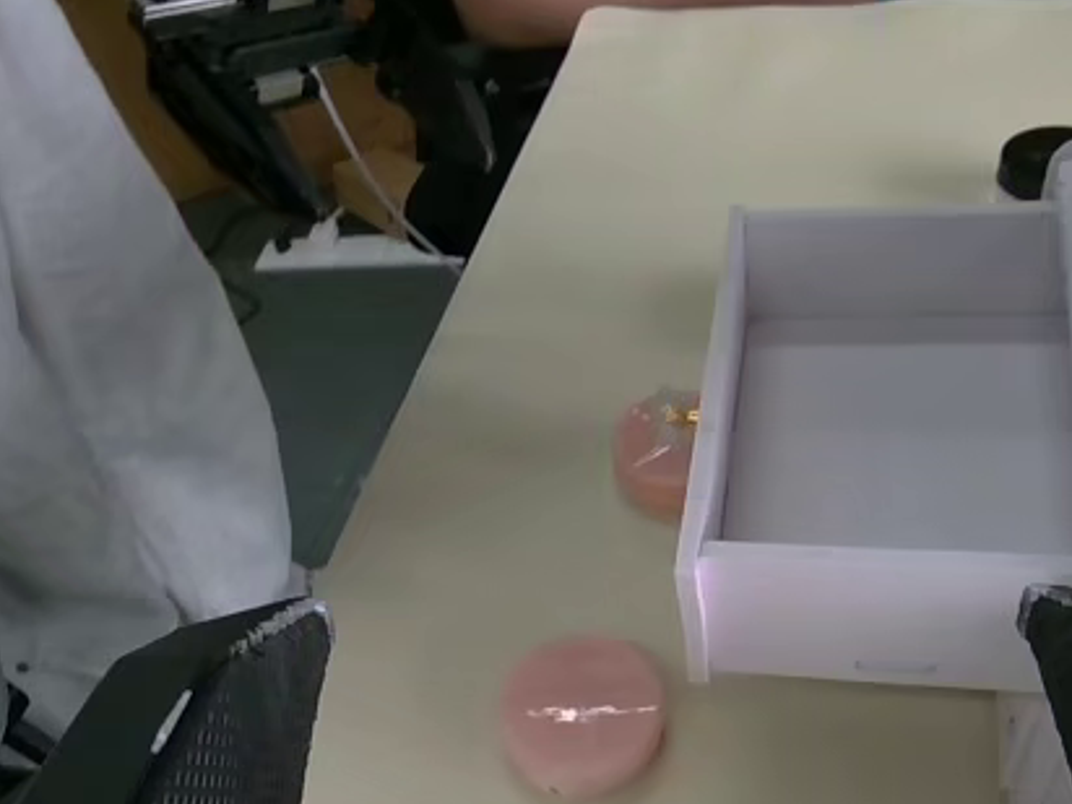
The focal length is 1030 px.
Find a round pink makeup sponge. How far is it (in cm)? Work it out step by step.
Pixel: (586, 698)
Endpoints: (503, 719), (664, 719)
Span in the image = 664 - 503 = 161 px
Real span ≈ 5.2 cm
Distance = focal length × real span / span in the image = 1030 × 5.2 / 161 = 33.3 cm
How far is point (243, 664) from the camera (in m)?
0.078
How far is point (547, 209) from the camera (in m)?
0.538
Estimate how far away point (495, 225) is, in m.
0.530
